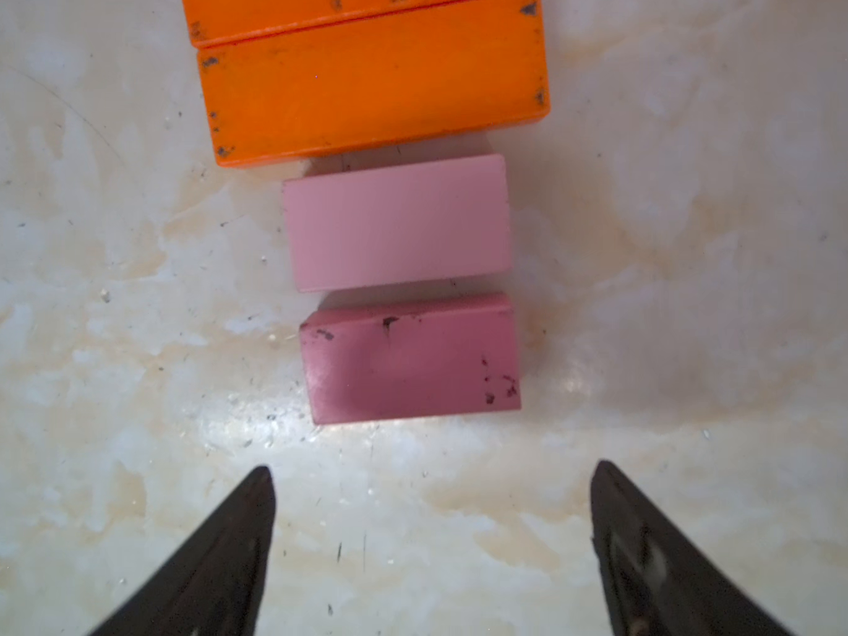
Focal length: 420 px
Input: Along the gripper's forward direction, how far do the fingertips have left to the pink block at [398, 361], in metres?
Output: Approximately 0.031 m.
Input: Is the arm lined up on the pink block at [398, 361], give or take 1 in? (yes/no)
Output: Yes.
